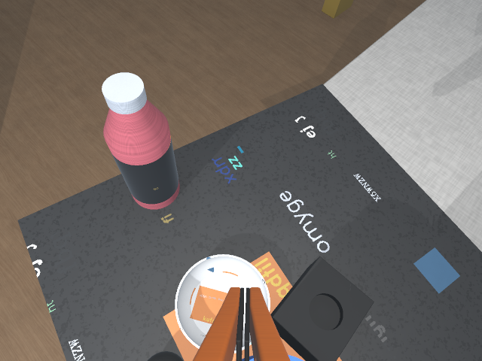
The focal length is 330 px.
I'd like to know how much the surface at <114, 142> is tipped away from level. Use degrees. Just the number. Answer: 66
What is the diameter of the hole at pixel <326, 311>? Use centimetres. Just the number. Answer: 3.1
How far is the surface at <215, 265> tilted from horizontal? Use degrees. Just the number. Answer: 55
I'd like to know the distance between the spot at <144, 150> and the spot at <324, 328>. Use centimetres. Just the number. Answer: 22.2
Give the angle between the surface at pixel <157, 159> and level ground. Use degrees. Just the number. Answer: 90
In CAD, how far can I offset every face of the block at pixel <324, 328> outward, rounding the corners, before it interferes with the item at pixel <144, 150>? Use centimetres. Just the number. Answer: 16.2
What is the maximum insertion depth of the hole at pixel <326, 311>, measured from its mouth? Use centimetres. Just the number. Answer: 0.8
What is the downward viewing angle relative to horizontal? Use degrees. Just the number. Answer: 61
